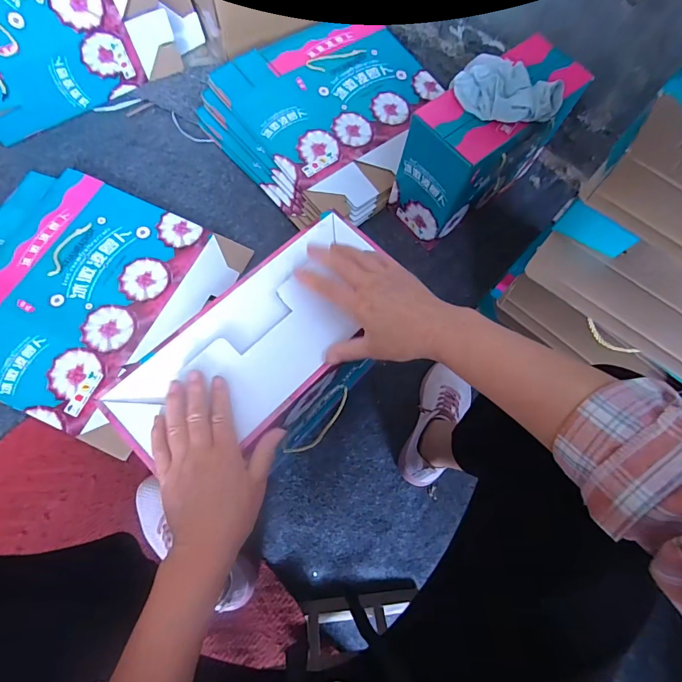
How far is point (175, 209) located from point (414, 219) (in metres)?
0.54

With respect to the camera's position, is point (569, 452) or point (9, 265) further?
point (9, 265)

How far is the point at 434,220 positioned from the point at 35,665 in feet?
2.73

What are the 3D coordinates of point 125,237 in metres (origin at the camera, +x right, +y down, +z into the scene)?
(-0.456, -0.218, 0.832)

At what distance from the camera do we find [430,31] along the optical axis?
1.02m

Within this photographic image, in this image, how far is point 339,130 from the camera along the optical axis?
36.15 inches

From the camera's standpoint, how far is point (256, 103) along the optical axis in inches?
35.13

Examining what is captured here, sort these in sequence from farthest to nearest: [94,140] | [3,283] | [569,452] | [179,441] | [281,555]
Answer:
[94,140], [3,283], [281,555], [179,441], [569,452]

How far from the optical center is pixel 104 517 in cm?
67.5

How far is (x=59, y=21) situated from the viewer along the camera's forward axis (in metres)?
0.81

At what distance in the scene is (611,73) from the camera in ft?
2.70

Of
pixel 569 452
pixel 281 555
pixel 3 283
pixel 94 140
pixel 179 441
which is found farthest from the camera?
pixel 94 140

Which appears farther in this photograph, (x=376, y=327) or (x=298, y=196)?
(x=298, y=196)

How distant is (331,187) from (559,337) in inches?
21.94

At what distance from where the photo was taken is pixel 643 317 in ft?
1.78

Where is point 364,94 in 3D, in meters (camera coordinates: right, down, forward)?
(0.057, -0.603, 0.962)

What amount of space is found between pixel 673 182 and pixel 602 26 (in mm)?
568

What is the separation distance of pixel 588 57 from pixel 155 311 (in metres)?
1.03

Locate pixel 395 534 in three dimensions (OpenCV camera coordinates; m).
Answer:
(0.095, 0.339, 0.687)

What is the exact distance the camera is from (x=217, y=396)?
0.37 m

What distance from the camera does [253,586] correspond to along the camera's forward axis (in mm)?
621

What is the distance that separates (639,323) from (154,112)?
1112 mm
